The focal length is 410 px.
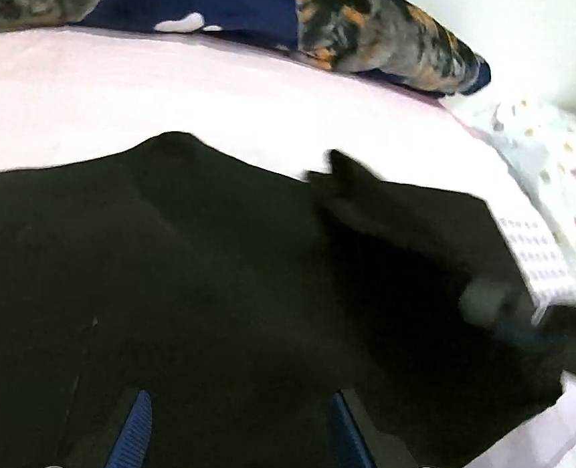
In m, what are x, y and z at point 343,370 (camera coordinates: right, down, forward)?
(0.031, 0.073, 0.213)

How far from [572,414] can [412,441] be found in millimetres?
248

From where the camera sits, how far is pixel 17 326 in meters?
0.147

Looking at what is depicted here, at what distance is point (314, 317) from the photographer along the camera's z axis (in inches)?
8.99

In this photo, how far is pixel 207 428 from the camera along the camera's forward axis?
0.161 metres

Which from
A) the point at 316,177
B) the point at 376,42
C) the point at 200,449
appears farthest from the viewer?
the point at 376,42

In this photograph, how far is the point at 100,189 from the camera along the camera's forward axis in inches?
7.77

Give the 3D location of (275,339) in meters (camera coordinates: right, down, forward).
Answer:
(-0.006, 0.055, 0.209)

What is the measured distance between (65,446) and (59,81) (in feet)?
0.921

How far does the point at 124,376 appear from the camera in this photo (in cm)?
15.9

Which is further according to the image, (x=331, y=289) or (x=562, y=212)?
(x=562, y=212)

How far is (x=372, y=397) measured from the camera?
0.209 m

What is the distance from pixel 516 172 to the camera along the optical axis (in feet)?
2.688

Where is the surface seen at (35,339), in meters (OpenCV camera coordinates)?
(-0.108, 0.043, 0.148)

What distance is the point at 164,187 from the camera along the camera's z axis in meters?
0.221

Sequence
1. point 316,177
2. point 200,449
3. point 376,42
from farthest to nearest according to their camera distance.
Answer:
point 376,42
point 316,177
point 200,449

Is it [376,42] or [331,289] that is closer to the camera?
[331,289]

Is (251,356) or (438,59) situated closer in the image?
(251,356)

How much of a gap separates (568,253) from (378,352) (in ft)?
2.296

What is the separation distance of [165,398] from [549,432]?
0.320m

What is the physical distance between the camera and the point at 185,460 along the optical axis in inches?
5.82

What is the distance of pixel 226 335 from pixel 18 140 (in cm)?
19.1

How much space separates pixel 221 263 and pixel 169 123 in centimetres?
14.0
